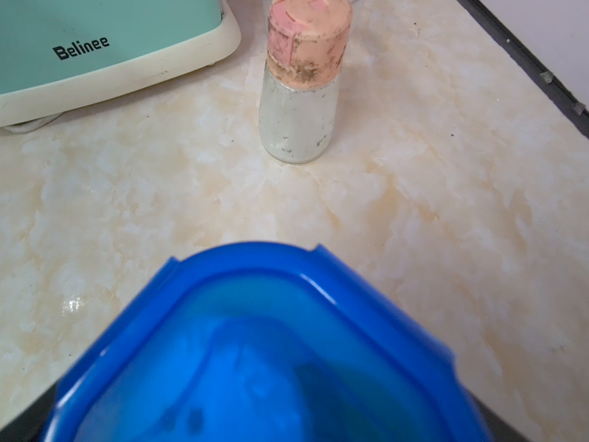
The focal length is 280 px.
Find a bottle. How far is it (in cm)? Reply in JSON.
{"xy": [309, 11], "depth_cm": 15.5}
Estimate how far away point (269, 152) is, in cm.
24.5
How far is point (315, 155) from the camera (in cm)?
23.3
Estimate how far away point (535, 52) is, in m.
0.298
